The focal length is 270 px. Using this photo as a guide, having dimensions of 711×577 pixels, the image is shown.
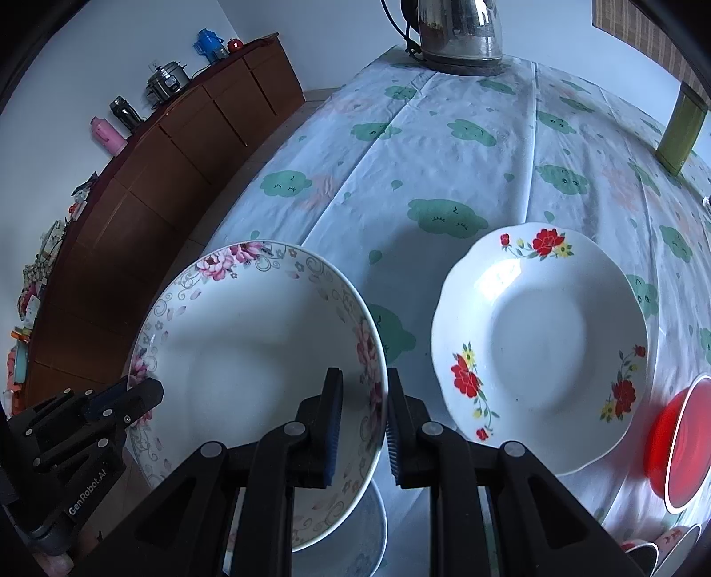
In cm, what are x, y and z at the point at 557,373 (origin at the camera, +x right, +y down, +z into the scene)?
(14.4, 4.9, 15.6)

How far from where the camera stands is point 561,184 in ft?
0.68

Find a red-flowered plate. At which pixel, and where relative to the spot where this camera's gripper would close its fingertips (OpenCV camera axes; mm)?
(538, 341), offset (130, -10, 38)

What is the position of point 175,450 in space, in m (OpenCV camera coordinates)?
(-0.116, 0.092, 0.126)

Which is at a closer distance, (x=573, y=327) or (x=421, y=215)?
(x=573, y=327)

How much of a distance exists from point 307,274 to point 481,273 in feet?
0.38

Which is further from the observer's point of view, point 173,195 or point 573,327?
point 173,195

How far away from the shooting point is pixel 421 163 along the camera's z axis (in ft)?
0.83

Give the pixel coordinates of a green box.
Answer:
(682, 132)

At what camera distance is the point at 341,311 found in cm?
13.2

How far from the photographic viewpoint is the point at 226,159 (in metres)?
1.56

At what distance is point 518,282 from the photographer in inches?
7.11

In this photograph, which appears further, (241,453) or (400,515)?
(400,515)

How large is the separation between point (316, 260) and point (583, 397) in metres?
0.21

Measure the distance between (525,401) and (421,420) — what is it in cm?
12.5

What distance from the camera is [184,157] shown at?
4.182 ft

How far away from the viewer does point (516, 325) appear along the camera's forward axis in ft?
0.58

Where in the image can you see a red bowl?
(680,444)

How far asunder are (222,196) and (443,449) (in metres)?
2.02

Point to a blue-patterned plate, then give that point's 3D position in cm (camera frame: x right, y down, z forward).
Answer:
(355, 533), at (-0.2, 15.2, 13.5)

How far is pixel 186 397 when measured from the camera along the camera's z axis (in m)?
0.15
